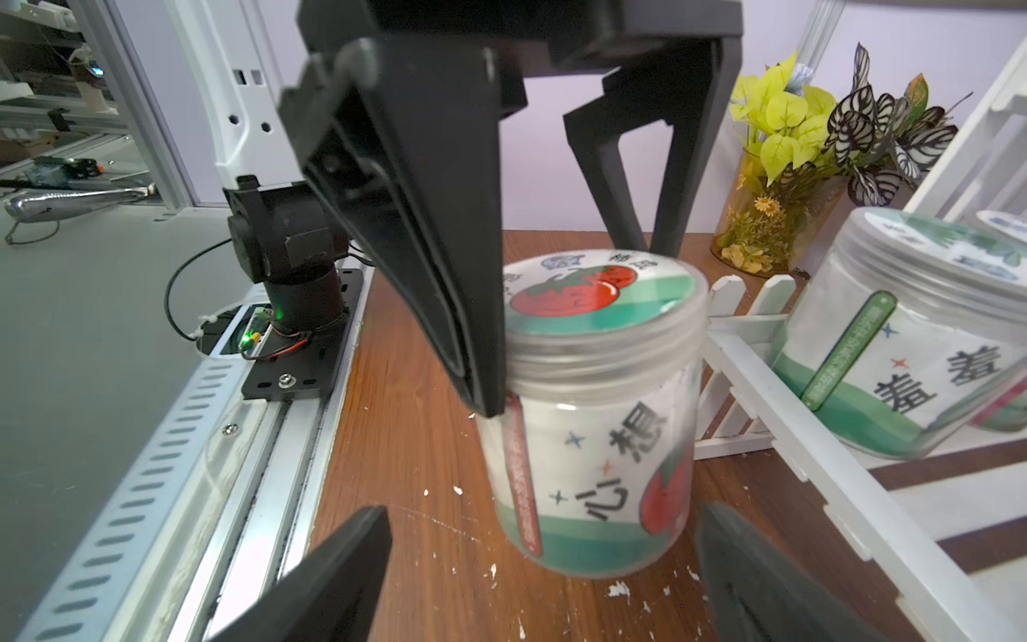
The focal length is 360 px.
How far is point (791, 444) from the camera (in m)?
0.170
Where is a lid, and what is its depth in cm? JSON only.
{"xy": [604, 311], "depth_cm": 10.0}
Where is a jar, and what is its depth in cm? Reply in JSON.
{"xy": [590, 440], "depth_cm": 10.0}
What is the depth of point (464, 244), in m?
0.077
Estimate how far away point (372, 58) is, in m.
0.062
